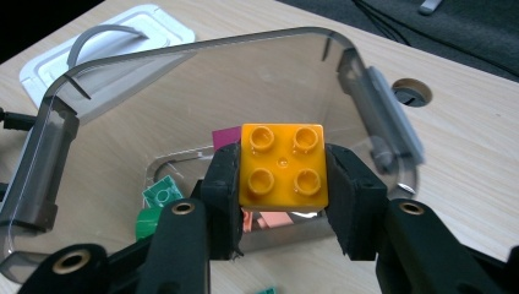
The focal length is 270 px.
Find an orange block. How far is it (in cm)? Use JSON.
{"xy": [283, 185], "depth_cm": 9.4}
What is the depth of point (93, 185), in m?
0.249
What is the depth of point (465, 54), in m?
1.242
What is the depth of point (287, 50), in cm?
22.4
